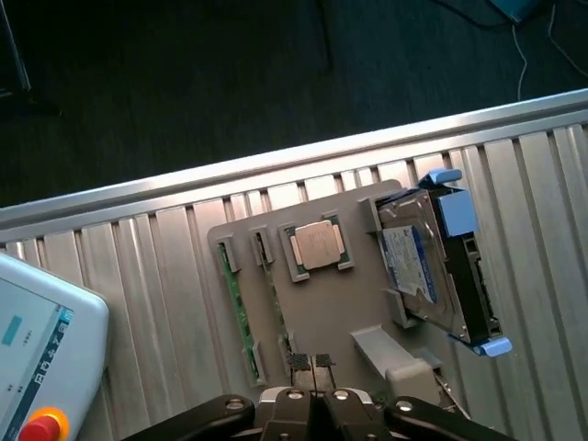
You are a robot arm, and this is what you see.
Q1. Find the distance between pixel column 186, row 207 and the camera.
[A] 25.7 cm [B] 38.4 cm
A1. B

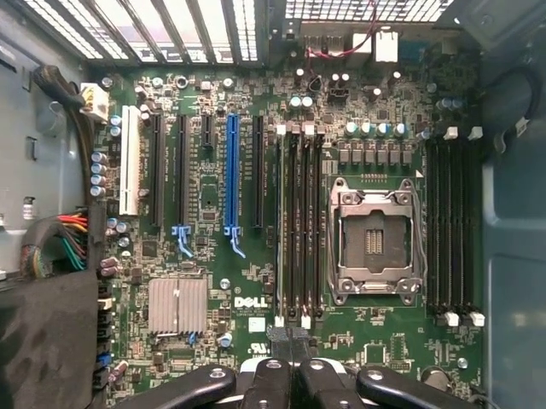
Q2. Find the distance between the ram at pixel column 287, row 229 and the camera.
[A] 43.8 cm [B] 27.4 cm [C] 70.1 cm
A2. B

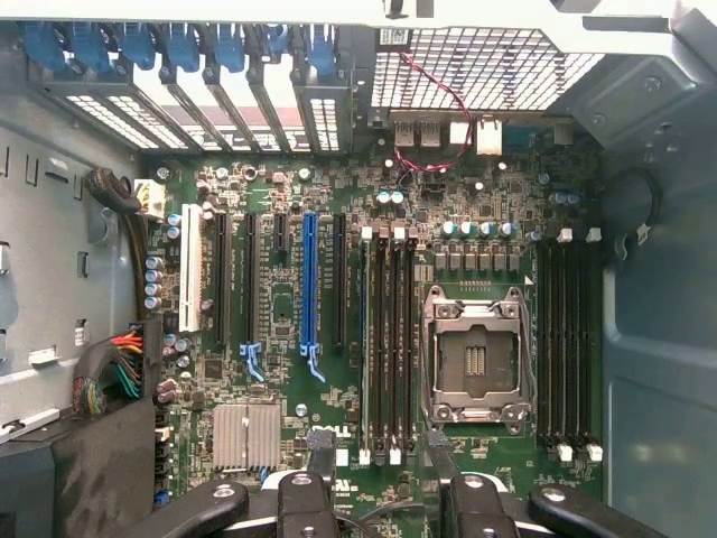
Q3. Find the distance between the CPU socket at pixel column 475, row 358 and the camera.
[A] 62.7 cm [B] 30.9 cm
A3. B

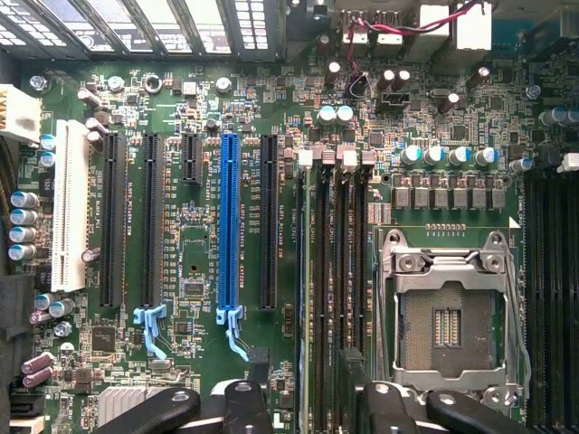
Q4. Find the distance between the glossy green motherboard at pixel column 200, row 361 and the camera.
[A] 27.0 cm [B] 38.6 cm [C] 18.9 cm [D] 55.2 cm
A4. C

